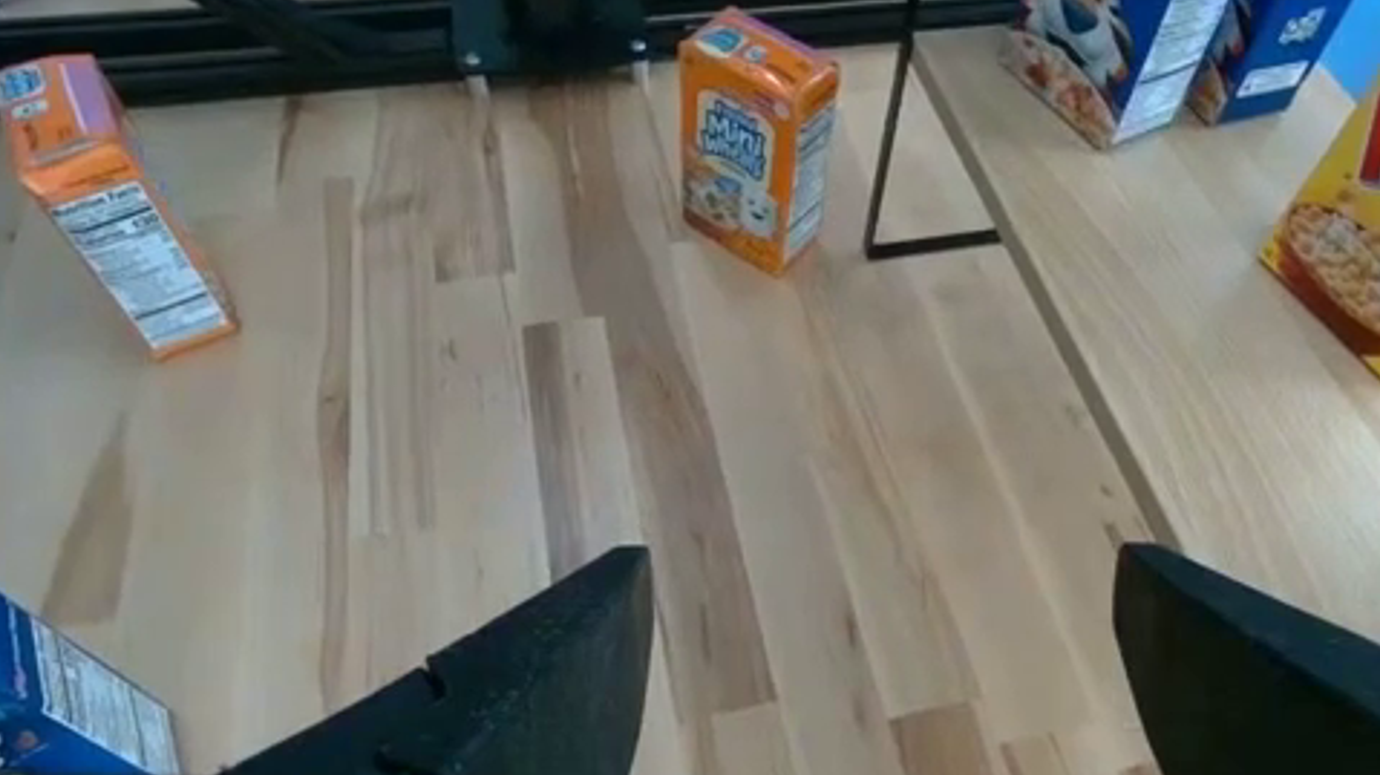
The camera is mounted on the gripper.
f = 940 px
Counting pixel columns from the left edge, does the blue cereal box at [1254, 84] come after the middle column?
Answer:
yes
If this photo were rotated 90 degrees clockwise, would the blue cereal box at [1254, 84] end up nearer the top or bottom?
Answer:
bottom
